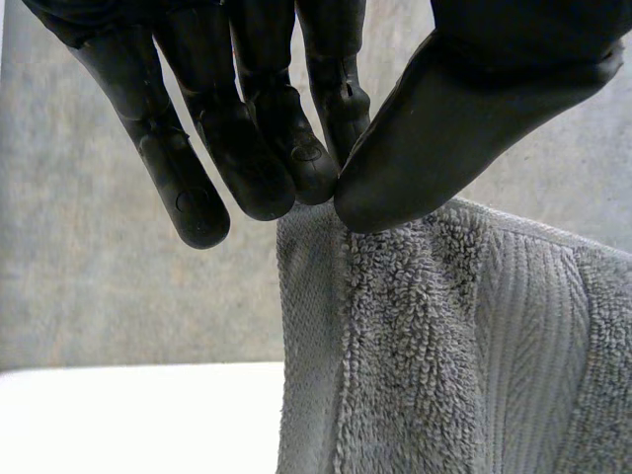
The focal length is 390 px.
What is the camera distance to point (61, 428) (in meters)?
0.420

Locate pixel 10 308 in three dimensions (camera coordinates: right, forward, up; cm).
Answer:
(-44.6, 55.9, -9.9)

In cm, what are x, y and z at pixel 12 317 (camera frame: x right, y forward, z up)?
(-44.4, 56.0, -11.3)

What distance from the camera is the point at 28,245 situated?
56.0 cm

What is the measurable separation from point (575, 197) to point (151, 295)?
3.137 ft

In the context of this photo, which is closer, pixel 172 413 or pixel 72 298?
pixel 172 413

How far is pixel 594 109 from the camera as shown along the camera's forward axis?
36.20 inches

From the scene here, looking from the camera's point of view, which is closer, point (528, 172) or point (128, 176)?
point (128, 176)

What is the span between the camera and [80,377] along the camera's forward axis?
55.5cm

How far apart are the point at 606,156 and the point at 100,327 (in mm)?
1160

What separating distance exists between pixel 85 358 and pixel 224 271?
249mm

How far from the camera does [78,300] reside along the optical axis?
0.587 meters

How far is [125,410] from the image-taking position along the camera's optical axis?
47.1 cm

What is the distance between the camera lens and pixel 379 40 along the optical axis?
2.353ft

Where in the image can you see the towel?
(443, 346)

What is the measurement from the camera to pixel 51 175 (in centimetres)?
56.4

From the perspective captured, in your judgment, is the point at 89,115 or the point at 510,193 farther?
the point at 510,193

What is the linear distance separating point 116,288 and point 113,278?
1.6 cm
